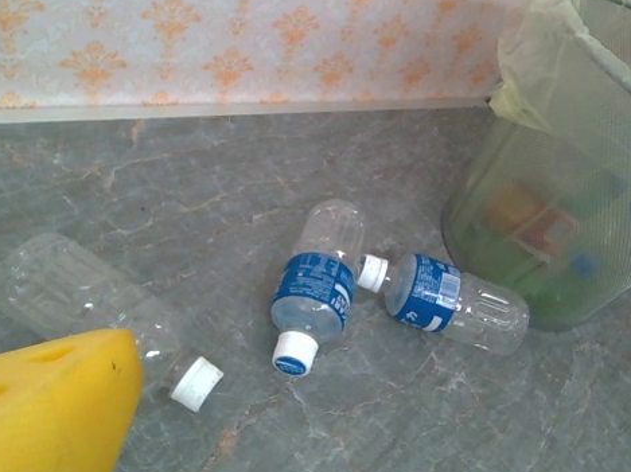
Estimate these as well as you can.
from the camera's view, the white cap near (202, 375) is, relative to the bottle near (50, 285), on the right.
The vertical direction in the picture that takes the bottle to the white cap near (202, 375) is down.
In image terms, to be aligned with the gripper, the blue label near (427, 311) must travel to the left.
